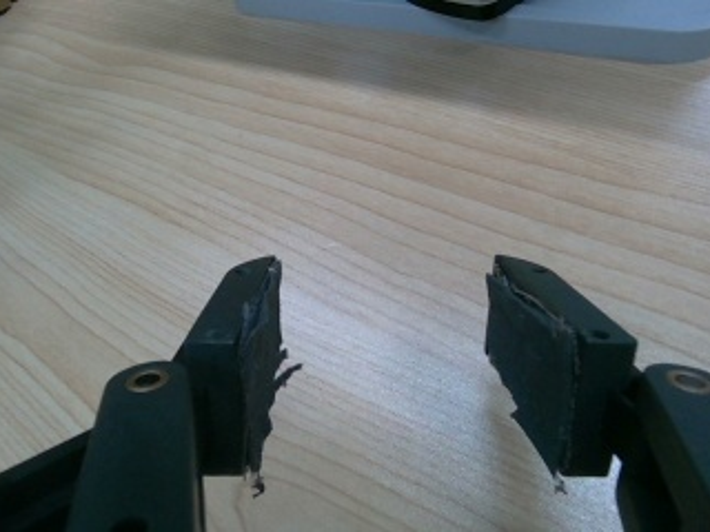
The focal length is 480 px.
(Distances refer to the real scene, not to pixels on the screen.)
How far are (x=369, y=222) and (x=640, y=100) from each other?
0.338 feet

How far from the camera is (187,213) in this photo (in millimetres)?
186

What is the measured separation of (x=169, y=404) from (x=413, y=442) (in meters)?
0.079

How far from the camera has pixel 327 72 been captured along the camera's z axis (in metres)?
0.216

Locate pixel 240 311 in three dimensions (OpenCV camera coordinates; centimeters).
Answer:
(-1.8, 0.7, 7.7)

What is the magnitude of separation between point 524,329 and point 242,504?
8.7 cm

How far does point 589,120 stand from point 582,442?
0.130 m

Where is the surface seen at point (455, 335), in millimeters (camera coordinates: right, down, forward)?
(28, 20, 137)

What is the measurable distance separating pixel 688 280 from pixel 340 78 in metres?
0.152

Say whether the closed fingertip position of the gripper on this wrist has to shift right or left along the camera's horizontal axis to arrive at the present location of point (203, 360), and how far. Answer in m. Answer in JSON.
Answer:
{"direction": "left", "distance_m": 0.028}

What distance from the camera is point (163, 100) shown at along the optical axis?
0.764 feet

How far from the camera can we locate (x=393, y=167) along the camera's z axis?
17.6 cm

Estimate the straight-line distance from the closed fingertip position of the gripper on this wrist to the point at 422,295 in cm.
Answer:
3.6

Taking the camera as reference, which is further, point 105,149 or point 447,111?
point 105,149

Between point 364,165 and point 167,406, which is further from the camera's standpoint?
point 364,165

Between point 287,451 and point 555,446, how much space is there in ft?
0.245

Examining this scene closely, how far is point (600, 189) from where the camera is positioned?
0.152 meters

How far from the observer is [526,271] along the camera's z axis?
93 mm

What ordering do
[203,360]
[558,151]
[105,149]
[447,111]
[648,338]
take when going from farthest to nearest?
1. [105,149]
2. [447,111]
3. [558,151]
4. [648,338]
5. [203,360]

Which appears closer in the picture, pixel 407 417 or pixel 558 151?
pixel 407 417

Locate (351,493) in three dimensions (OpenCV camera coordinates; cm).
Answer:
(-0.1, 5.7, 12.0)

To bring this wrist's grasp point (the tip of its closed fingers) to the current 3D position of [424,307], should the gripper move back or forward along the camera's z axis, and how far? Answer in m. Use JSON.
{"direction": "forward", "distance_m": 0.031}

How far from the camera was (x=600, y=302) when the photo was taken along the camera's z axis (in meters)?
0.133

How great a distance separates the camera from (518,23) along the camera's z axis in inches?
7.52

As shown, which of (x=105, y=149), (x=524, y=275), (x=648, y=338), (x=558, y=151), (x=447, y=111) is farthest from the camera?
(x=105, y=149)

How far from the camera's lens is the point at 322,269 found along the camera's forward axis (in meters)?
0.159

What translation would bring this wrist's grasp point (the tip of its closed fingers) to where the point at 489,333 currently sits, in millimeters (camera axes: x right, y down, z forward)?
(28, 11, 10)
